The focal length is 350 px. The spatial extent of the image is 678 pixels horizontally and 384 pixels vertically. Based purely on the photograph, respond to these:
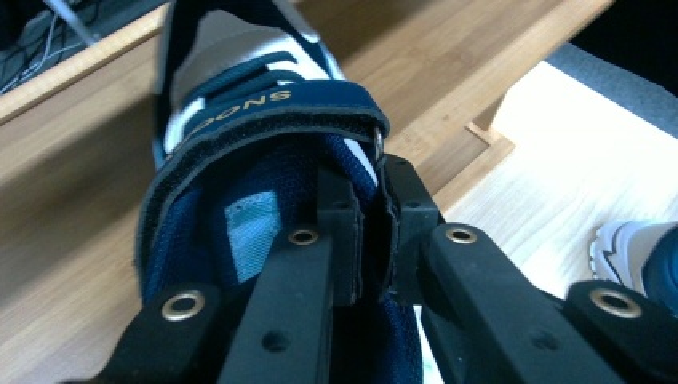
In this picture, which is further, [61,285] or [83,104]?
[83,104]

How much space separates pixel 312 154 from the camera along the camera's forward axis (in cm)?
10.5

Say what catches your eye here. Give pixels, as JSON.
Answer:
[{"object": "small navy-and-white sneaker", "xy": [264, 136]}]

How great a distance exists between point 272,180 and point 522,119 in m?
0.403

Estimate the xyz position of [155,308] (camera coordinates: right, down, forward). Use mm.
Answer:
(-33, 21, 61)

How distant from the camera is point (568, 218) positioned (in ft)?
1.186

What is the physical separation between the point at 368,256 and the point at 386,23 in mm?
196

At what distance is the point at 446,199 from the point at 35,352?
34.3 cm

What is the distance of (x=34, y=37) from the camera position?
1.792m

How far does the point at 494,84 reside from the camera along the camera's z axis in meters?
0.209

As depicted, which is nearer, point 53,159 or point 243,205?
point 243,205

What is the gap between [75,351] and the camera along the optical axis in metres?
0.162

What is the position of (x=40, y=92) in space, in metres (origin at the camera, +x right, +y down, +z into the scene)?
(-0.199, -0.067, 0.230)

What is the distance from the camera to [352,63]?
22.4 centimetres

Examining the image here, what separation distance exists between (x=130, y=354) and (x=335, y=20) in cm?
24.2

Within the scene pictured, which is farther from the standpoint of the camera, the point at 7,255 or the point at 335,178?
the point at 7,255

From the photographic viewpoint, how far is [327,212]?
0.084 metres

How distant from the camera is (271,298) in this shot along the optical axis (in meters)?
0.062
